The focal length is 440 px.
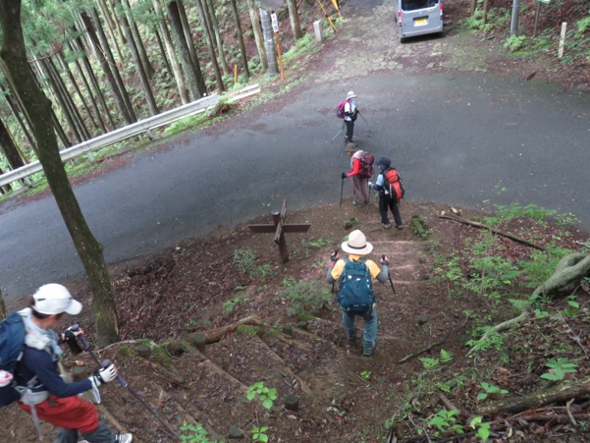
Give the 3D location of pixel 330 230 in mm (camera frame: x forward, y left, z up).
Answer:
(9593, -745, -181)

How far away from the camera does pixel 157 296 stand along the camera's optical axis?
8.94 meters

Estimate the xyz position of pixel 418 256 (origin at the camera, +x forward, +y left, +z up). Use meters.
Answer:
(8.05, -2.18, -0.62)

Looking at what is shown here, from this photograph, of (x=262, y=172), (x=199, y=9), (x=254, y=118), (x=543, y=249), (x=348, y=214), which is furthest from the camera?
(x=199, y=9)

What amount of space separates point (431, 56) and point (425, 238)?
9.62 metres

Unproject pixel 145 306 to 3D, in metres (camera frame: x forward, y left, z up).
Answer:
(8.74, 2.97, -1.69)

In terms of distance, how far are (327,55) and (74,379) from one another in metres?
15.9

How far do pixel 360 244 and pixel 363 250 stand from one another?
0.09 metres

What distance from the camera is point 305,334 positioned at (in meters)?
6.23

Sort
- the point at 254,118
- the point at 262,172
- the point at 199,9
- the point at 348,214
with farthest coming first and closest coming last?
the point at 199,9, the point at 254,118, the point at 262,172, the point at 348,214

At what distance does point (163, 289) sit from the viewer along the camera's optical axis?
9.12 metres

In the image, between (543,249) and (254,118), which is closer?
(543,249)

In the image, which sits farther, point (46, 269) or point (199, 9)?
point (199, 9)

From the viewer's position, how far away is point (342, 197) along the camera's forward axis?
1045 cm

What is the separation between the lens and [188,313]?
8.34 m

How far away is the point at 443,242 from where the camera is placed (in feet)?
27.6

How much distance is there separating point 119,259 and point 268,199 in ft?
12.5

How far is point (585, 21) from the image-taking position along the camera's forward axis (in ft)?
43.2

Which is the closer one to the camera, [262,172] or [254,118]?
[262,172]

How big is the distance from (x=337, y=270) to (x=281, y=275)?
3086 mm

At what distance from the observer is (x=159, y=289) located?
30.0 ft

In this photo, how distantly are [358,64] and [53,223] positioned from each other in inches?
462

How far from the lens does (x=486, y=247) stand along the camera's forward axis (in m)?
8.00
